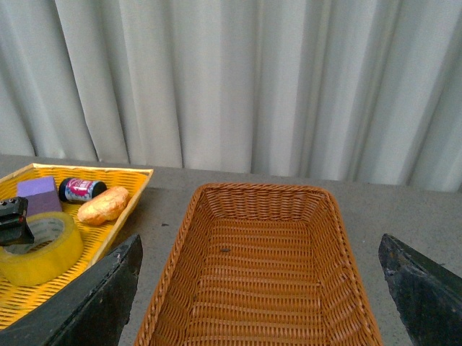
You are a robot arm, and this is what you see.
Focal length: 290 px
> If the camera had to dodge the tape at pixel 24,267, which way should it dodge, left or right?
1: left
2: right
2
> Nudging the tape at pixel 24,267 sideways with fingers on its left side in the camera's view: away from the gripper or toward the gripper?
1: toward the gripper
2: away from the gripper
1
